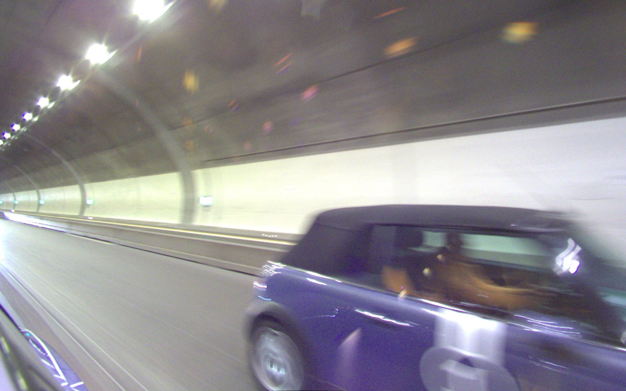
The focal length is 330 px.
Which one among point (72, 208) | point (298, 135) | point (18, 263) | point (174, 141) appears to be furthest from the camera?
point (72, 208)

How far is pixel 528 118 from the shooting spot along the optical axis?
764 centimetres

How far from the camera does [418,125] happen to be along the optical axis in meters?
9.34

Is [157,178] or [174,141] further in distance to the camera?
[157,178]

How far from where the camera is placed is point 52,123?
23306mm

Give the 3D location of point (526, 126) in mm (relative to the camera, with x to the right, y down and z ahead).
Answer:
(5192, -1568, 7747)

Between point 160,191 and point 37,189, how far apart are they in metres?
34.9

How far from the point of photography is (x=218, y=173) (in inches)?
643

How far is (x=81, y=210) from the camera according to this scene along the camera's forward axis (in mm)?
31847

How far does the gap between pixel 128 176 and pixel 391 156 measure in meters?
20.6

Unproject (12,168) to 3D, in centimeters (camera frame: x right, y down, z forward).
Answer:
(-3991, -338, 4385)

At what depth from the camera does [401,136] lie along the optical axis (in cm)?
976

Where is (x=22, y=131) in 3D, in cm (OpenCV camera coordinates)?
(-2342, -500, 2673)

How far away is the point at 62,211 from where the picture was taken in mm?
36150

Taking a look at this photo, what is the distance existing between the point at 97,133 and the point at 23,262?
53.6 ft

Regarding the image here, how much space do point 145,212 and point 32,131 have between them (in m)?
13.8

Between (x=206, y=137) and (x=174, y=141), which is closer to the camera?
(x=206, y=137)

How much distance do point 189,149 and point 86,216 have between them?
1987 cm

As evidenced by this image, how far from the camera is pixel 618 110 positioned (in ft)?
21.8

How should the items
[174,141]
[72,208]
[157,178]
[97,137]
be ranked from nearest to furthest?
[174,141] < [157,178] < [97,137] < [72,208]

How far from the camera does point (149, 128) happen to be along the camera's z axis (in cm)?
1782

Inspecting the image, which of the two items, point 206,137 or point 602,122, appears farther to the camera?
point 206,137

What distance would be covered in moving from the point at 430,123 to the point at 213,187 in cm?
1153
